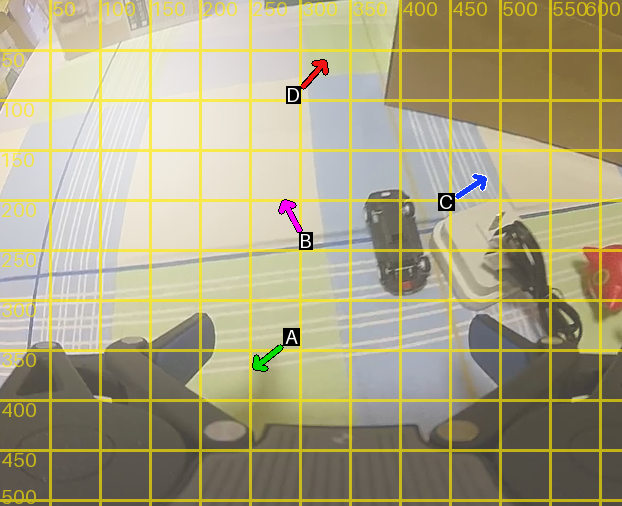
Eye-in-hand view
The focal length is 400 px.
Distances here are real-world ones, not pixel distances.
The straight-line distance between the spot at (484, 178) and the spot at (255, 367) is 21.5 cm.
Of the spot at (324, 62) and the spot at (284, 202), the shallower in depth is the spot at (284, 202).
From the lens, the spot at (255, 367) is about 22.2 cm away.
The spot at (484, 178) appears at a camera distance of 28.2 cm.
